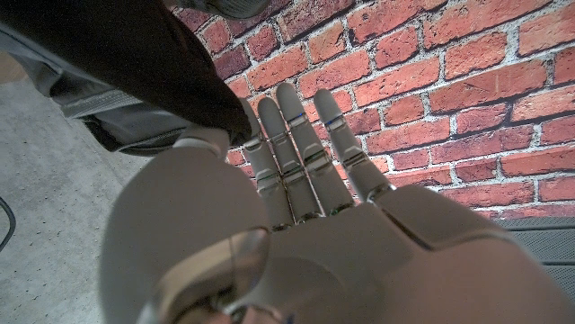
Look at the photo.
What is the distance between the camera and the brick wall seen at (466, 82) (millimetres)? Just the number.
Answer:
439
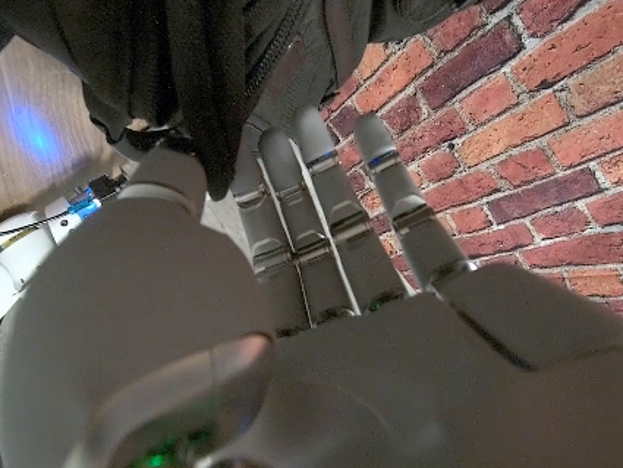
What is the distance between the camera and point (524, 47) (millimetres)? Just the number.
Answer:
566
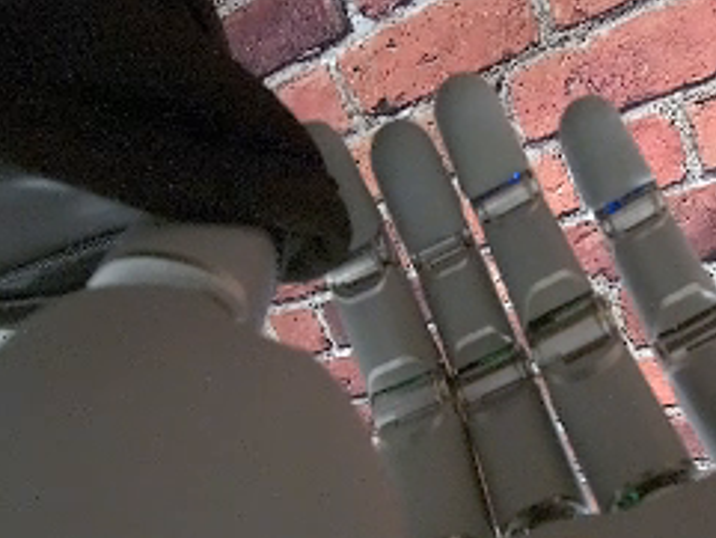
What is the distance between the camera and point (708, 66) (millimetres)? Just the number.
Answer:
485
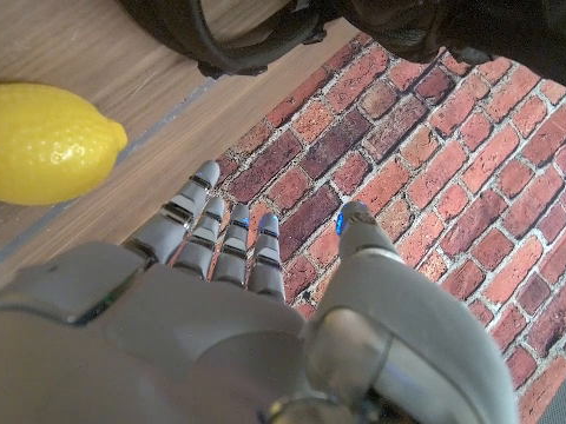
What is the distance between the camera and the lemon seen at (25, 141) (millimetres)? Just the number.
Answer:
110
